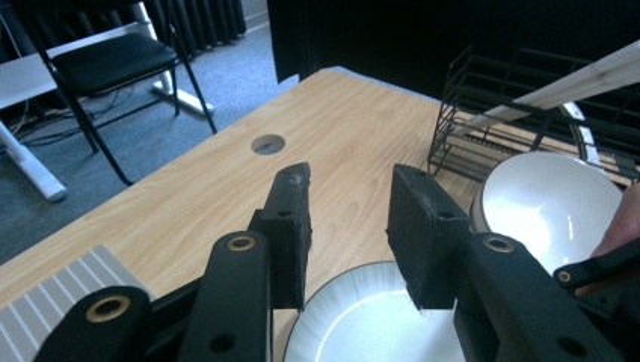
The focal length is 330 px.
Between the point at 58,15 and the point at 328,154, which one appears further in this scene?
the point at 58,15

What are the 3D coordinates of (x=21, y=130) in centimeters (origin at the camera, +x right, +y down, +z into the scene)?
(-144.9, -25.0, 158.1)

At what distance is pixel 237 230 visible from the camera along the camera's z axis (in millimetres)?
369

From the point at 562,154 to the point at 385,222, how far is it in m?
0.177

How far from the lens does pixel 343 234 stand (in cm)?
36.0

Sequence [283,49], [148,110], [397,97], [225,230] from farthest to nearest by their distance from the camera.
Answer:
[148,110] > [283,49] > [397,97] > [225,230]

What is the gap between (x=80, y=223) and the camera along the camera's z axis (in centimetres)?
38.0

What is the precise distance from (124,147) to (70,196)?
0.320 meters

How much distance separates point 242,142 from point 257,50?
1970mm

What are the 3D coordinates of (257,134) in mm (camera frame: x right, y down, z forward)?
(-95, -71, 498)

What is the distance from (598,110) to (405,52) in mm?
702

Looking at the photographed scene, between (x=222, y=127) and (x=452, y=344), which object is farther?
(x=222, y=127)

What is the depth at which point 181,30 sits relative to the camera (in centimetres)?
202.6

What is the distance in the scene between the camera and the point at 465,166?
16.82 inches

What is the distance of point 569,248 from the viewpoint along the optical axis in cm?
26.9

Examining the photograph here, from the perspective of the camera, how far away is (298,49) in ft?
4.902

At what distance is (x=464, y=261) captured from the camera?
2.93 inches

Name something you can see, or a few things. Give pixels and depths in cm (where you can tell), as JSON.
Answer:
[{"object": "plate", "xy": [370, 323], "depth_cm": 27.6}, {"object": "white bowl", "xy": [551, 204], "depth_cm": 28.5}, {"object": "wire rack", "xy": [483, 92]}]
